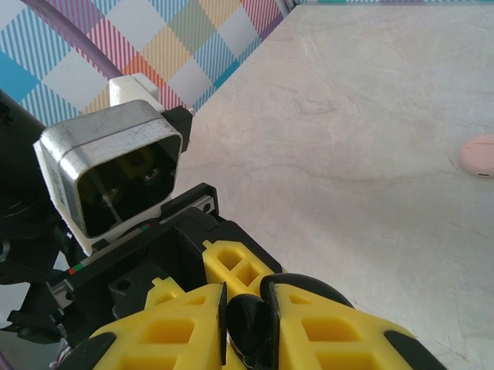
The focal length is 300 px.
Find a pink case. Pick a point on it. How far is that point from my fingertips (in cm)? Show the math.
Where the fingertips would meet: at (248, 300), depth ≈ 9.3 cm
Pink case: at (478, 154), depth ≈ 31.7 cm
Forward = object depth - fingertip depth = 31.7 - 9.3 = 22.4 cm
Right of the fingertips ≈ 24.7 cm
Down from the fingertips ≈ -6.8 cm
Total distance = sqrt(forward^2 + right^2 + down^2) = sqrt(22.4^2 + 24.7^2 + (-6.8)^2) = 34.0 cm
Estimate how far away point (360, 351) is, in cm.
5.6
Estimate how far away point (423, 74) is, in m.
0.431
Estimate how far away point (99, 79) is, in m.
0.623
